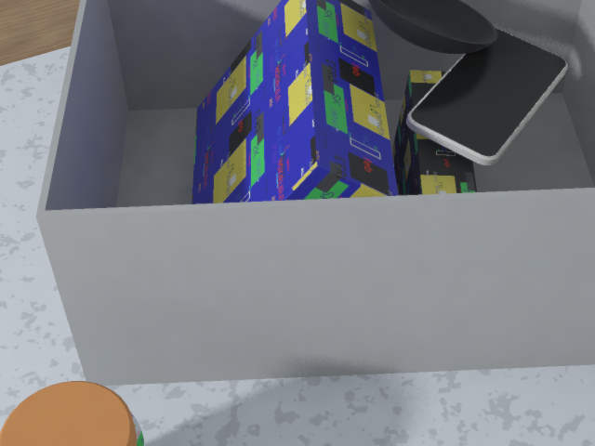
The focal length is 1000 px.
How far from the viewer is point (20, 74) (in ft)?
3.106

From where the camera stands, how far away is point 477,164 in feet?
2.758

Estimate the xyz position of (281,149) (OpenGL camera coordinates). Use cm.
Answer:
(-1.1, 4.9, -65.8)

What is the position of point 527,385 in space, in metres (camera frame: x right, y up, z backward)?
(0.159, -0.112, -0.690)

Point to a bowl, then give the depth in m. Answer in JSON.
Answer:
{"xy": [437, 19], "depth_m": 0.784}

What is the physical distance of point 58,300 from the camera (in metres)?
0.753

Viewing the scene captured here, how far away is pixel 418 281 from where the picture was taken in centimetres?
62.9

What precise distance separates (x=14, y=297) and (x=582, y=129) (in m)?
0.482

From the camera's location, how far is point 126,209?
578mm

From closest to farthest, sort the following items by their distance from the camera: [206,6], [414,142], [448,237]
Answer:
[448,237] → [414,142] → [206,6]

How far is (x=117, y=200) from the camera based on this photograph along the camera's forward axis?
32.35 inches

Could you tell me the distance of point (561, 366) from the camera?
27.56 inches

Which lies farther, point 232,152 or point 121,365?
point 232,152

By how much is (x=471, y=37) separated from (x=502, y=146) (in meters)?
0.123

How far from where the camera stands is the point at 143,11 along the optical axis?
82.6 cm

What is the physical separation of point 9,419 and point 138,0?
1.289 ft

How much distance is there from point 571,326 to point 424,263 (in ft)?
0.408

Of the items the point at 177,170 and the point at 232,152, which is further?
the point at 177,170
